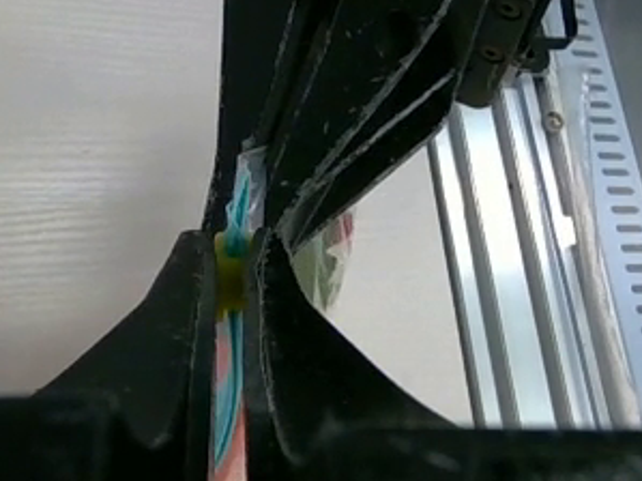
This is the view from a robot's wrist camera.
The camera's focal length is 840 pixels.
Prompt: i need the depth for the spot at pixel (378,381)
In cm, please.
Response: 8.5 cm

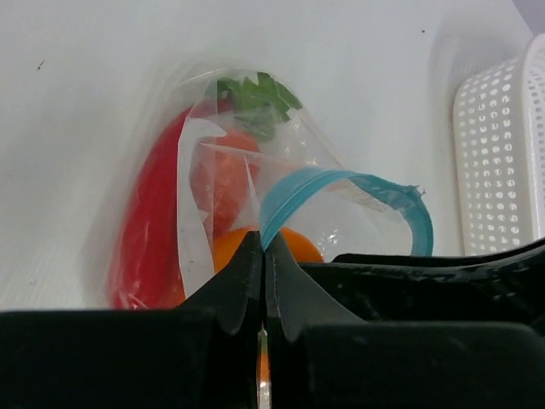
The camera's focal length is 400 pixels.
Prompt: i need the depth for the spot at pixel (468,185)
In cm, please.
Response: 43.2 cm

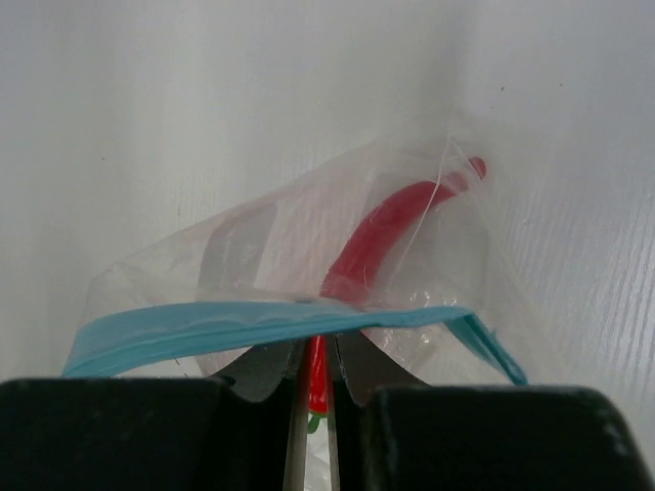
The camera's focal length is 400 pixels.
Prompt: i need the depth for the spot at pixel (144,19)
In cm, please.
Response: 26.7 cm

